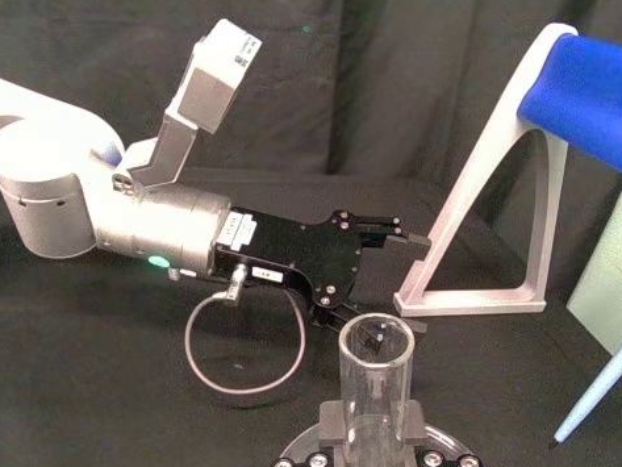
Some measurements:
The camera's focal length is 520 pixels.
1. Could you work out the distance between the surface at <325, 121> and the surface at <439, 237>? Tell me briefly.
Looks like 14.4 inches.
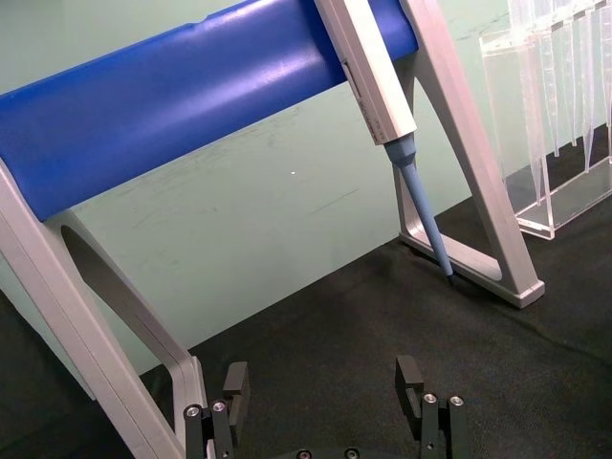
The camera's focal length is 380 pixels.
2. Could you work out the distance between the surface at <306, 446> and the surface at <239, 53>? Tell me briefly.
Looks like 10.5 inches.
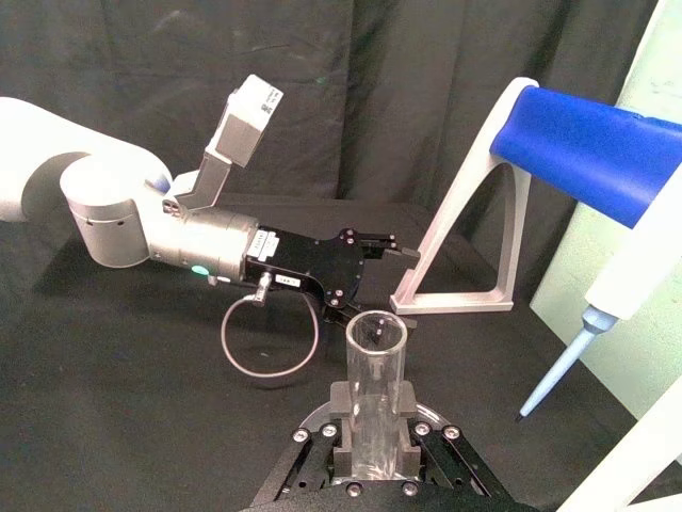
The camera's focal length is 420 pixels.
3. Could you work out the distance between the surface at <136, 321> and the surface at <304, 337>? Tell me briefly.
Looks like 6.9 inches.
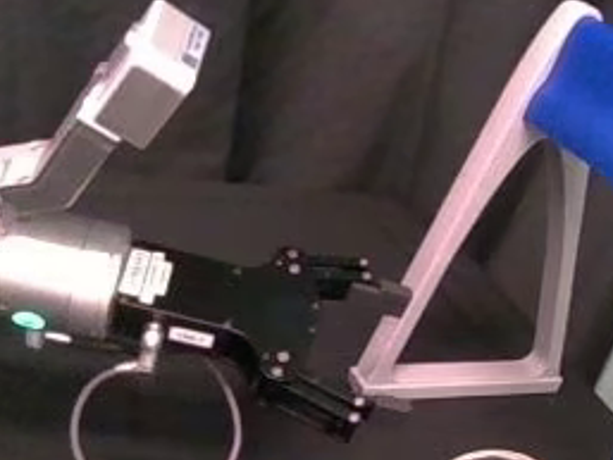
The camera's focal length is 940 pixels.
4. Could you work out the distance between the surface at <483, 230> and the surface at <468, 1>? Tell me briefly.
Looks like 10.1 inches.
